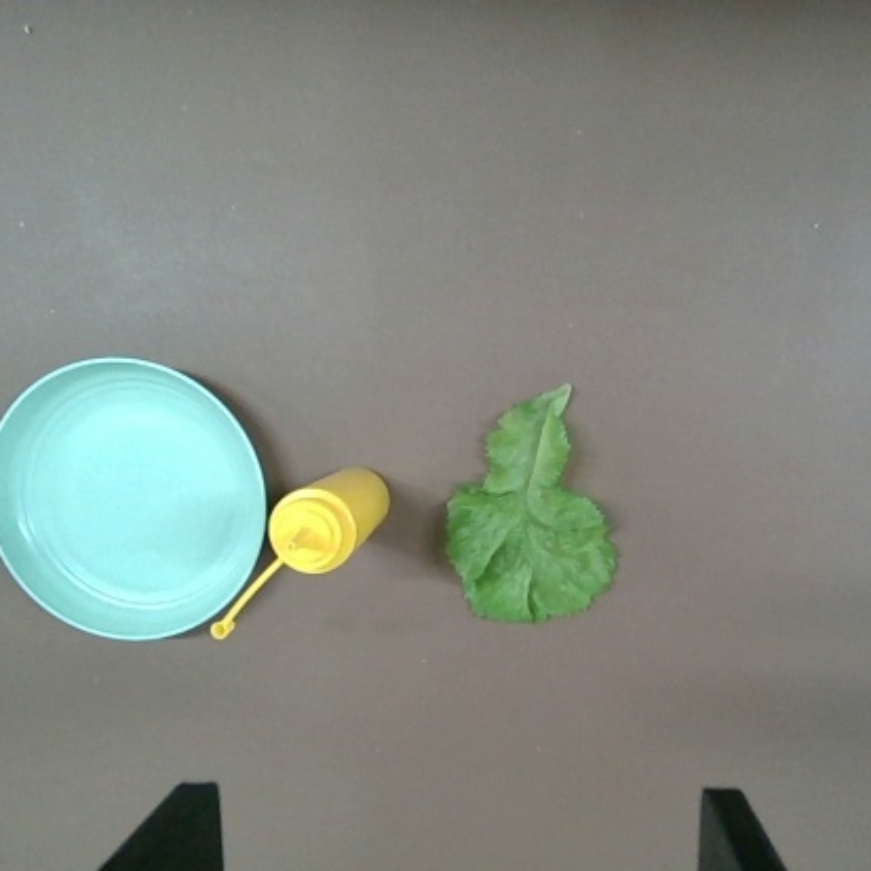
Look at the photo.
Ignoring sideways offset, the leaf is ahead of the fingertips along the approach axis by 16.3 inches.
Pointing the fingers straight at the yellow squeeze bottle calls for a shift of 3.7 inches left and 0.9 inches up.
In camera coordinates, the yellow squeeze bottle has a depth of 17.1 inches.
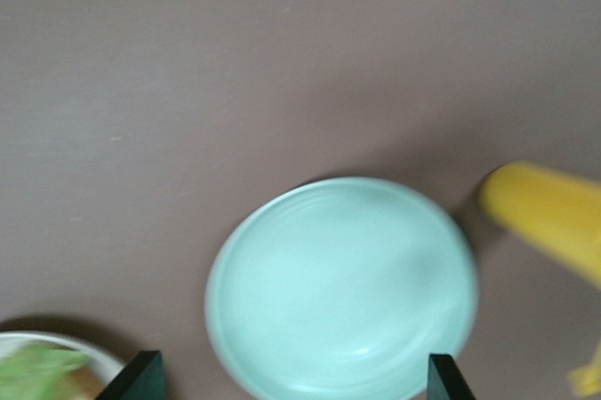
Ignoring sideways offset, the mint green plate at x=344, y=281 is ahead of the fingertips along the approach axis by 7.5 inches.
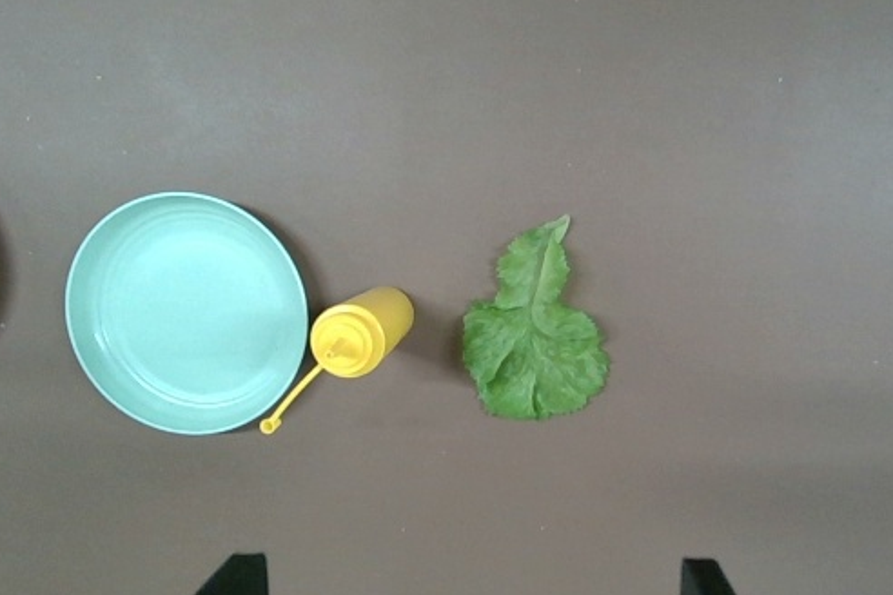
Ignoring sideways offset, the leaf is ahead of the fingertips along the approach axis by 16.3 inches.
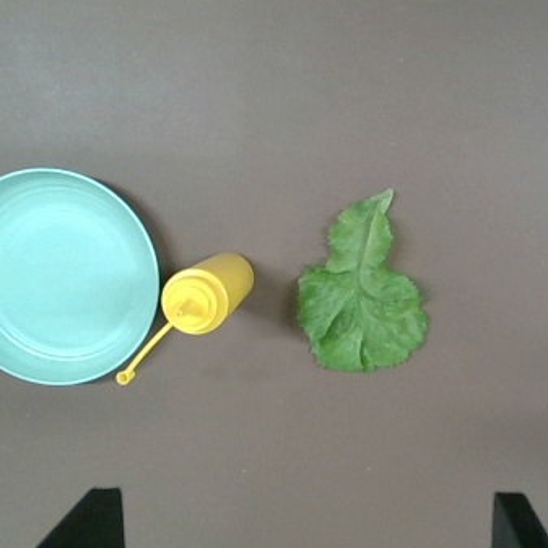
Ignoring sideways offset, the leaf is ahead of the fingertips along the approach axis by 16.3 inches.
